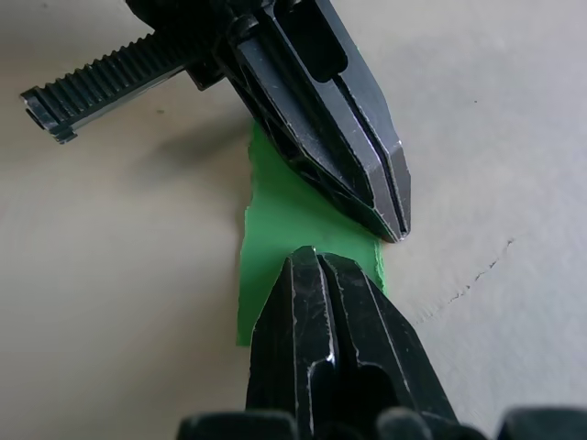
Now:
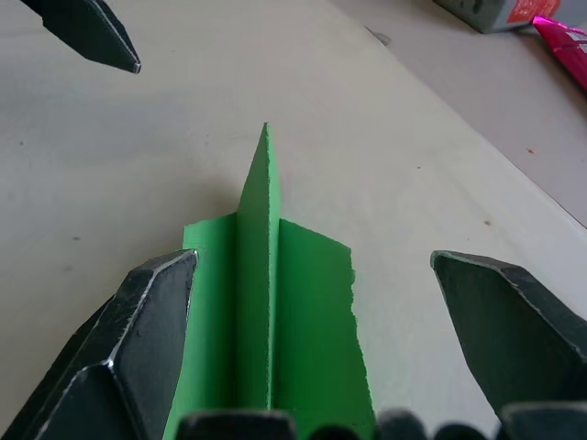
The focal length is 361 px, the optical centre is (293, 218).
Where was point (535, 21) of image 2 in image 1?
out of view
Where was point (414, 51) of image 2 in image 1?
out of view
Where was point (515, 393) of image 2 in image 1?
on the gripper
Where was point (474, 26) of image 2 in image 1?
out of view
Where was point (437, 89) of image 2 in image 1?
out of view
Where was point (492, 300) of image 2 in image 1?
on the gripper
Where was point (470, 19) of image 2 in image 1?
out of view
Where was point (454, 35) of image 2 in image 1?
out of view
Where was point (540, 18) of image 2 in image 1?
out of view
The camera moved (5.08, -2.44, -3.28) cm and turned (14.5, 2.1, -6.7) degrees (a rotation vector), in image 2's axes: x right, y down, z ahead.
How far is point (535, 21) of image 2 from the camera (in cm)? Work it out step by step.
In image 1: out of view, so can't triangulate
Depth by eye ≈ 37.9 cm
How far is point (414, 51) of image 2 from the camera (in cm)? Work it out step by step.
In image 1: out of view, so can't triangulate
Depth by eye ≈ 32.1 cm
